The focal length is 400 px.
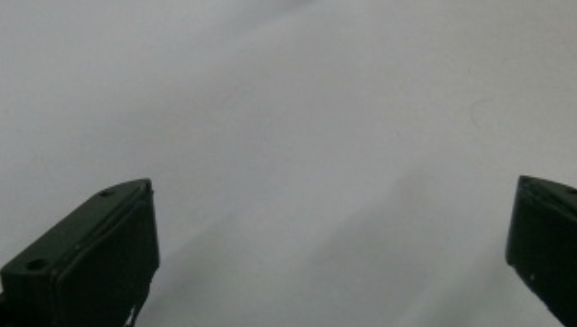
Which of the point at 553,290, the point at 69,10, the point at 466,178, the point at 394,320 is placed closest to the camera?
the point at 553,290

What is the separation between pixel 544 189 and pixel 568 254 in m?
0.014

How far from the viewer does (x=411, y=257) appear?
0.393ft

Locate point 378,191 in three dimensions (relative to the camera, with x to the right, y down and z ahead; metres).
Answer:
(0.029, 0.009, 0.131)

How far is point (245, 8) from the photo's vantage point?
17.3 cm

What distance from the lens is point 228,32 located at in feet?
0.541

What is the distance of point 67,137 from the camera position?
0.135 metres

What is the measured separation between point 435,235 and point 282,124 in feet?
0.206

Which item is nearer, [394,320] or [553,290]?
[553,290]

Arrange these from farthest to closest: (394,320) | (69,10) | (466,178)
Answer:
(69,10) > (466,178) > (394,320)

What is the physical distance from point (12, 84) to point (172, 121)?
6.1 centimetres

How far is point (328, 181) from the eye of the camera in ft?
0.432

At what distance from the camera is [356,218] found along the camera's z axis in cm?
12.5

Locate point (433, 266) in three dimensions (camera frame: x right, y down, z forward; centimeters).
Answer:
(4.3, 3.1, 11.9)

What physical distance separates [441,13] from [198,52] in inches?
4.24

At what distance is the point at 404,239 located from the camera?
12.3 centimetres

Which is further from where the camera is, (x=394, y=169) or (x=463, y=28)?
(x=463, y=28)

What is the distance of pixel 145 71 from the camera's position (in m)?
0.152

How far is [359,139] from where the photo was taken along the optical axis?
0.463 ft

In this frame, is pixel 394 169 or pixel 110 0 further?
pixel 110 0

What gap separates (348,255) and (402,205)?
2.5cm

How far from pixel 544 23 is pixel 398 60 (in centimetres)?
7.6

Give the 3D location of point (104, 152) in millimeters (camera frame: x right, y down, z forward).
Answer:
(-61, -4, 133)
